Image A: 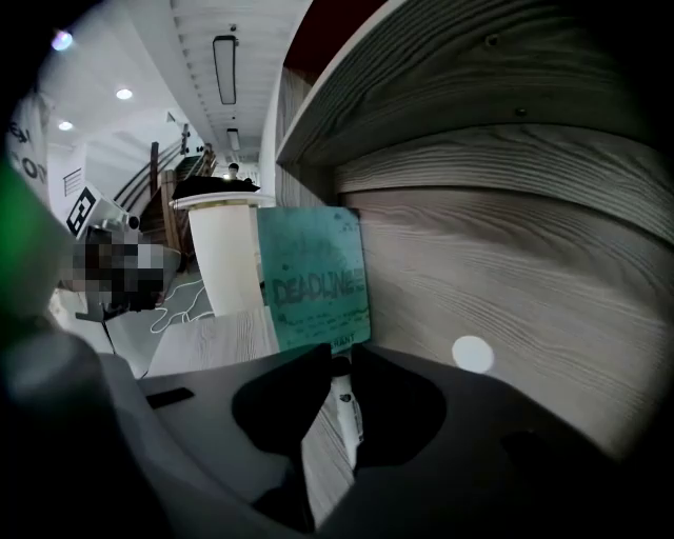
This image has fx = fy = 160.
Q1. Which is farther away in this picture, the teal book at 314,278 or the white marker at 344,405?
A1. The teal book

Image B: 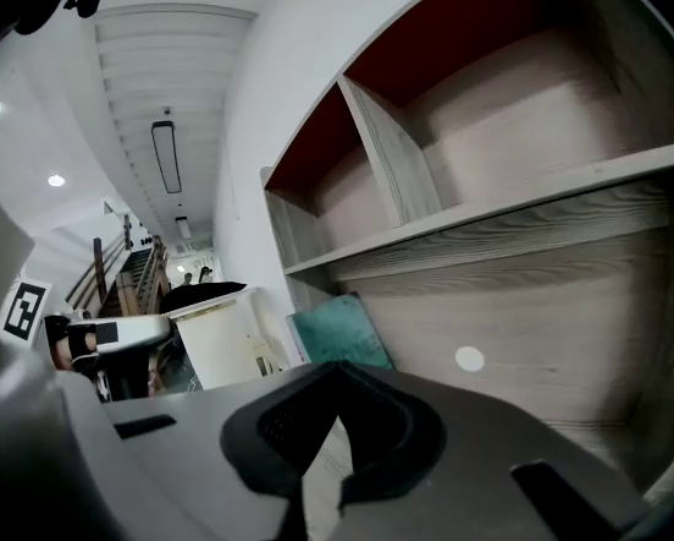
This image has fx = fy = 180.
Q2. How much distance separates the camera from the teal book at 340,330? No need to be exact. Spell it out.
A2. Thirty-seven centimetres

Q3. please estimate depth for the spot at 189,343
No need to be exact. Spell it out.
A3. Sixty centimetres

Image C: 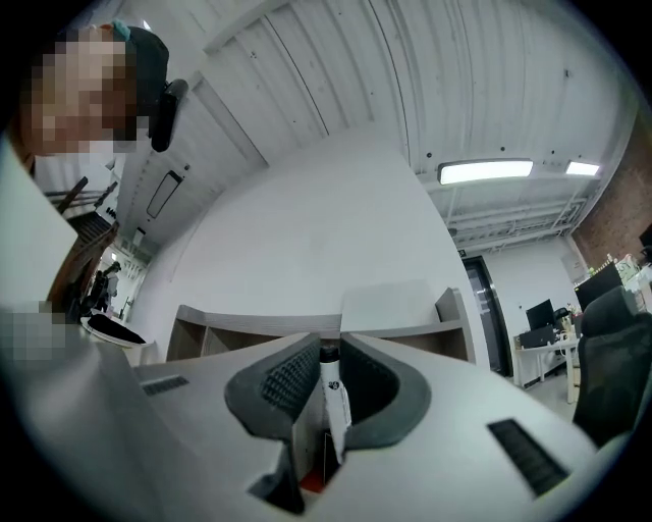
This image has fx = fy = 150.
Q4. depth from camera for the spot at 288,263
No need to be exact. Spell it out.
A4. Fifty-two centimetres

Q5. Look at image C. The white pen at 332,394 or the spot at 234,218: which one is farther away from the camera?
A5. The spot at 234,218

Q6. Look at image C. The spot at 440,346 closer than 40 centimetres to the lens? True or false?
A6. True

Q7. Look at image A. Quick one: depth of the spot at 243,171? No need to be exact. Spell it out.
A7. Three hundred forty-two centimetres

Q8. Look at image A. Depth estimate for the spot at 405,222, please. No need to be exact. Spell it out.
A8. Nineteen centimetres

